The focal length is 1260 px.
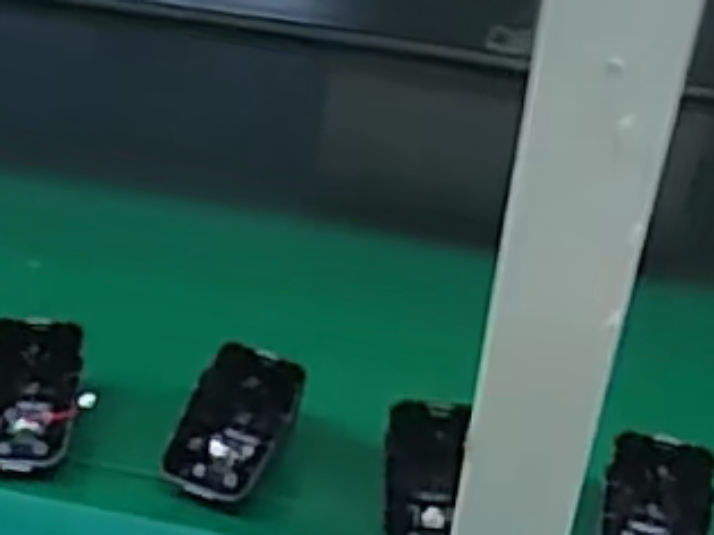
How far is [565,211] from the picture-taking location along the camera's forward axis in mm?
356

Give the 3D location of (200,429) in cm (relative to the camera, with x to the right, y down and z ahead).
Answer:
(-7.1, 7.4, 57.2)

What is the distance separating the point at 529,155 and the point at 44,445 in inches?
12.45

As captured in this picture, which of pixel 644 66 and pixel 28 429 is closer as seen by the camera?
pixel 644 66

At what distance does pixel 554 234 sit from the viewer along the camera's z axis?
0.361 m

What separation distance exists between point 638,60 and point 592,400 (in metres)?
0.117

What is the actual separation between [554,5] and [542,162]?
0.045 metres

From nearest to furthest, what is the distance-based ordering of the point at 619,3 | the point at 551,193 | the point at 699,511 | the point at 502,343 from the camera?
the point at 619,3, the point at 551,193, the point at 502,343, the point at 699,511

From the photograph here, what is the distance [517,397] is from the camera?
1.319 feet

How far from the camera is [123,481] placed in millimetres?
586

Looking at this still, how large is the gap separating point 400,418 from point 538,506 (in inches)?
5.22

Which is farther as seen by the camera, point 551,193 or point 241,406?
point 241,406

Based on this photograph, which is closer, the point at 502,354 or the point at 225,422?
the point at 502,354

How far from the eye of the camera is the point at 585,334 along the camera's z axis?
0.382 metres

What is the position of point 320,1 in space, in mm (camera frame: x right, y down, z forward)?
(-31, -224, 1062)

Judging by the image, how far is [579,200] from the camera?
0.353m

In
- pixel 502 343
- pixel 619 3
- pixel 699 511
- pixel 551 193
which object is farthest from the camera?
pixel 699 511

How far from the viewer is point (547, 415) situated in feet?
1.322

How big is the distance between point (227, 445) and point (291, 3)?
56.7cm

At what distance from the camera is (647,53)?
12.87 inches

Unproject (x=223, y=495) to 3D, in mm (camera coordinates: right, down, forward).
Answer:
(-59, 100, 553)

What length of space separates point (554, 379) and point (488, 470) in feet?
0.148

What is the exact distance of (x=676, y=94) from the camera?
0.335 meters
